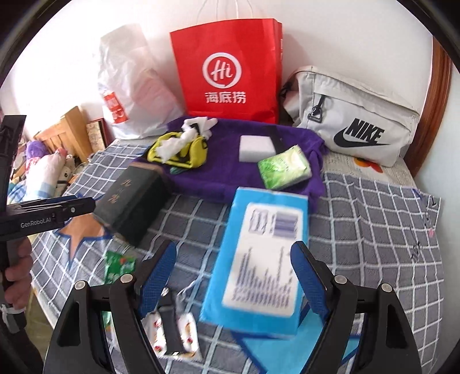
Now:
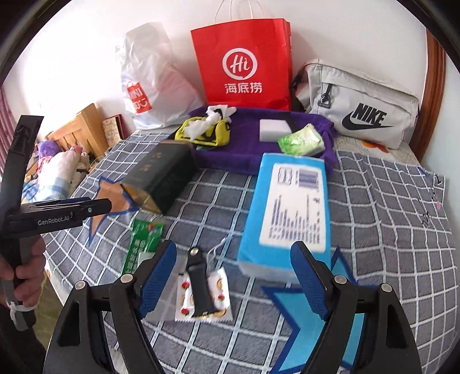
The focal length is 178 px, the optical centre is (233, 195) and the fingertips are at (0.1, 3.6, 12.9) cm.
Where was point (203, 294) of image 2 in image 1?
[174, 335]
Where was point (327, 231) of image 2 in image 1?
[298, 293]
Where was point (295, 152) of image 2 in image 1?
[277, 181]
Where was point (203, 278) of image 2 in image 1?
[172, 320]
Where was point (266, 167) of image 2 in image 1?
[239, 208]
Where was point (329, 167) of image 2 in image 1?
[314, 203]
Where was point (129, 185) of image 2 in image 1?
[99, 217]
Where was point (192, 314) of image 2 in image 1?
[164, 352]
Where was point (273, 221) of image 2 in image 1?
[239, 280]
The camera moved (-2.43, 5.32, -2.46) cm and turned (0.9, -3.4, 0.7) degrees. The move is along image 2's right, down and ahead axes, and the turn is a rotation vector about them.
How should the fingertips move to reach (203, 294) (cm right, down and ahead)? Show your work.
Match in image 1: (174, 335)
Lens distortion: too large to triangulate
Estimated depth ≈ 17.1 cm
Right of the camera ≈ -3.2 cm
Down from the camera ≈ 10.7 cm
Offset = (right, down, depth) - fingertips = (-3.2, 10.7, 17.1) - (0.1, 3.6, 12.9) = (-3.3, 7.1, 4.2) cm
Between the fingers? no
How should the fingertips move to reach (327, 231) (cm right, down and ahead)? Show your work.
Match in image 1: (298, 293)
Lens distortion: too large to triangulate
Estimated depth ≈ 15.5 cm
Right of the camera ≈ 9.2 cm
Down from the camera ≈ 3.5 cm
Offset = (right, down, depth) - fingertips = (9.2, 3.5, 15.5) - (0.1, 3.6, 12.9) = (9.1, -0.1, 2.6) cm
Between the fingers? no
